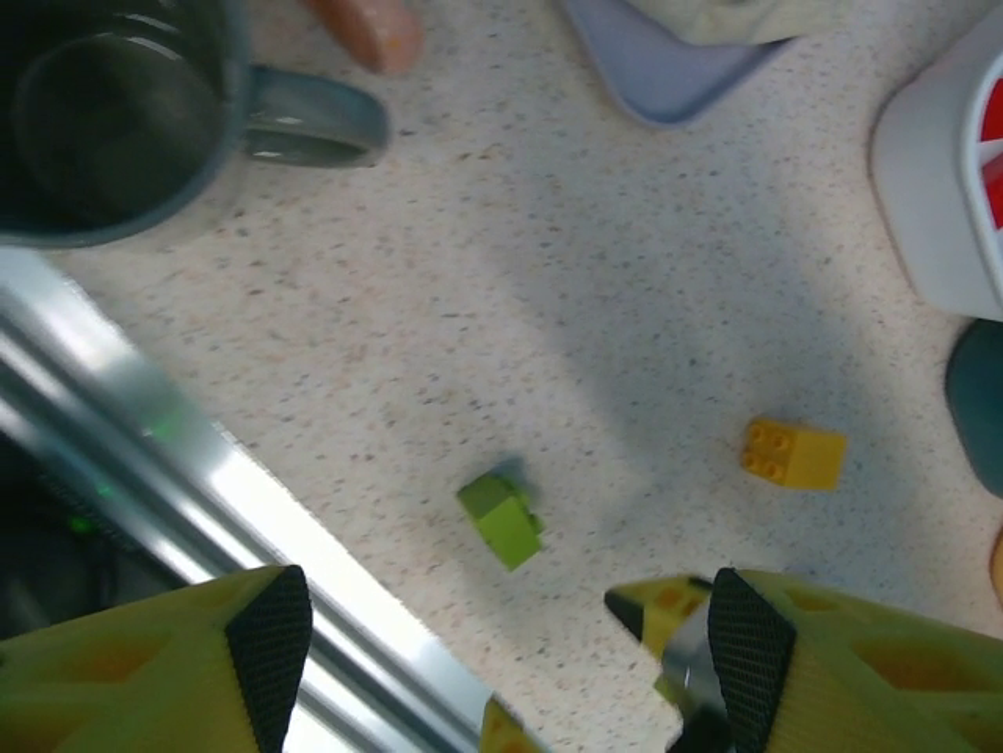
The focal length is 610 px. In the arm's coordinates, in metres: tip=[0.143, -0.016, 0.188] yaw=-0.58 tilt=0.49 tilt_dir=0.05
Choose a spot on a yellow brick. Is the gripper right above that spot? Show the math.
Yellow brick: at (790, 452)
Going straight down, the gripper lands at: (342, 382)
Offset right in the image ≈ 0.223 m
Offset up in the image ≈ -0.050 m
Image right, in the arm's axes = (cos(yaw), sin(yaw)) = (cos(-0.58), sin(-0.58)) = (0.836, -0.548)
Image up, in the arm's axes = (-sin(yaw), cos(yaw)) = (0.548, 0.836)
Move = offset right * image right + offset up * image up = 0.223 * (0.836, -0.548) + (-0.050) * (0.548, 0.836) = (0.159, -0.164) m
Target = tip + move = (0.143, -0.016) + (0.159, -0.164) = (0.302, -0.180) m
Length of the move = sqrt(0.159^2 + (-0.164)^2) = 0.228 m
Lined up (within 0.02 m)? 0.228 >= 0.02, so no
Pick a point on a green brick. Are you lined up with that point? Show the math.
Green brick: at (502, 520)
Going straight down, the gripper lands at: (342, 382)
Offset right in the image ≈ 0.059 m
Offset up in the image ≈ -0.059 m
Image right, in the arm's axes = (cos(yaw), sin(yaw)) = (cos(-0.58), sin(-0.58)) = (0.836, -0.548)
Image up, in the arm's axes = (-sin(yaw), cos(yaw)) = (0.548, 0.836)
Move = offset right * image right + offset up * image up = 0.059 * (0.836, -0.548) + (-0.059) * (0.548, 0.836) = (0.017, -0.082) m
Target = tip + move = (0.143, -0.016) + (0.017, -0.082) = (0.160, -0.098) m
Length of the move = sqrt(0.017^2 + (-0.082)^2) = 0.084 m
Lined up (within 0.02 m)? 0.084 >= 0.02, so no
